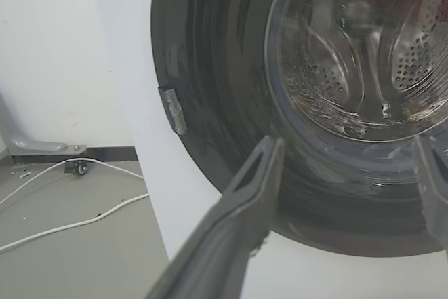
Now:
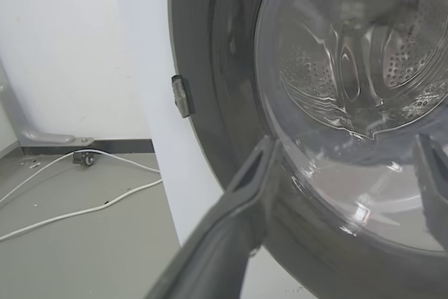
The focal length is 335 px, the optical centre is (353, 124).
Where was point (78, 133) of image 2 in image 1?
[71, 140]
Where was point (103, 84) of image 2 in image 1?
[95, 89]
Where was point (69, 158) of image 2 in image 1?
[61, 167]
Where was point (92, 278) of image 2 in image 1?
out of view
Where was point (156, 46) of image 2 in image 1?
[140, 49]
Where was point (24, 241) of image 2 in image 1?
[10, 257]
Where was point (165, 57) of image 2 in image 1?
[150, 61]
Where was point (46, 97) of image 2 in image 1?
[36, 103]
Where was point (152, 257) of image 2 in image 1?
[146, 276]
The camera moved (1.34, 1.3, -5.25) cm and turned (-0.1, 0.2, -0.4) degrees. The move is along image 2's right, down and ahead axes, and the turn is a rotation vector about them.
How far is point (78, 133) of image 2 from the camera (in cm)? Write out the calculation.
Same point in image 1: (71, 140)
Lens distortion: too large to triangulate
Estimated depth ~ 102.2 cm
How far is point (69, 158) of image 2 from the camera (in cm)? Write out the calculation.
Same point in image 1: (61, 167)
Lens distortion: too large to triangulate
Estimated depth ~ 102.0 cm
